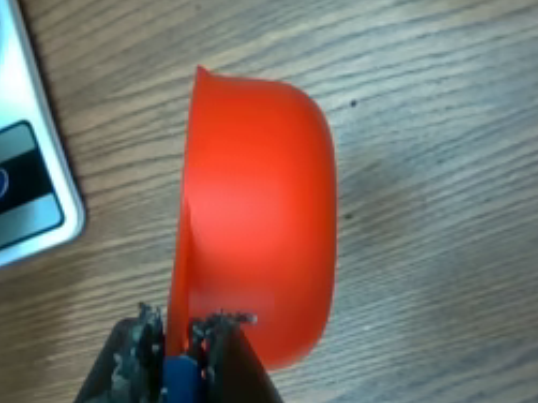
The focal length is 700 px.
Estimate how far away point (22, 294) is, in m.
0.361
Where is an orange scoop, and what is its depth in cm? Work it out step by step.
Location: (256, 226)
Edges: (180, 212), (336, 229)
Apparent span = √((336 − 180)² + (229 − 212)²) = 157 px
True span ≈ 3.0 cm
Distance = focal length × true span ÷ apparent span = 700 × 3.0 ÷ 157 = 13.4 cm
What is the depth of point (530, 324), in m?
0.289
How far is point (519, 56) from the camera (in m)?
0.302
